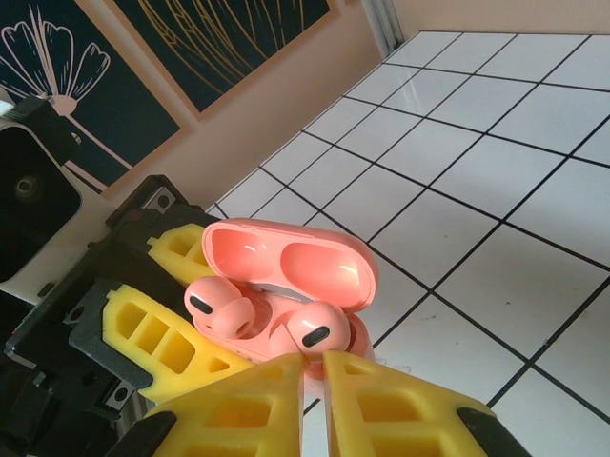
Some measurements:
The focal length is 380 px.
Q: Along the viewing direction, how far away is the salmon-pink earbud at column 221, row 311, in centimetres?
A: approx. 10.9 cm
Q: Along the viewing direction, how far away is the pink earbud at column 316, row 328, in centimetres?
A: approx. 9.3 cm
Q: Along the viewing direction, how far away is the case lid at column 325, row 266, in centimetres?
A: approx. 10.2 cm
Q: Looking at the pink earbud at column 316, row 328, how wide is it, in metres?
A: approx. 0.013 m
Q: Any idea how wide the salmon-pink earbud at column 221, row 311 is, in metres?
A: approx. 0.022 m
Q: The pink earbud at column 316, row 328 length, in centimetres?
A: approx. 2.2 cm
